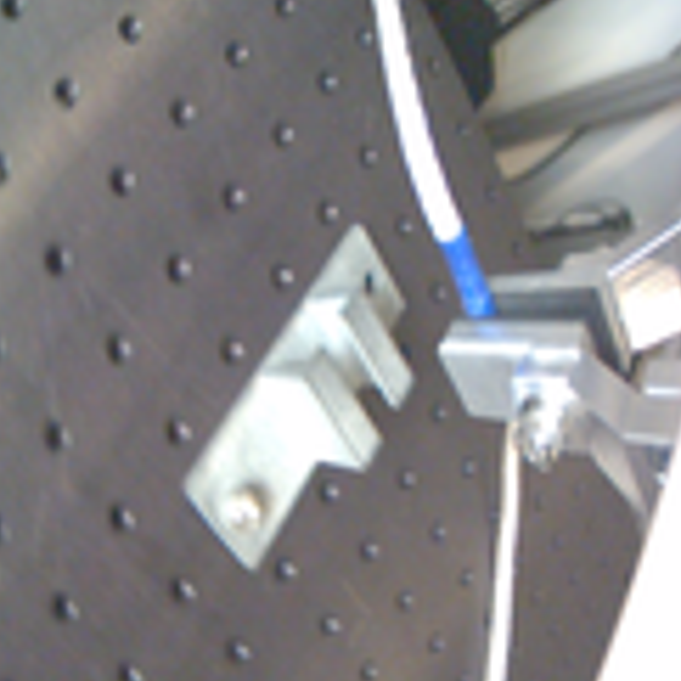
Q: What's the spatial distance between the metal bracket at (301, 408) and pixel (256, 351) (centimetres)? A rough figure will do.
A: 2
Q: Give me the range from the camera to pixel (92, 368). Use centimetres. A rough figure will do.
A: 15
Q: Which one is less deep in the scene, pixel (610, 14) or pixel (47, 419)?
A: pixel (47, 419)
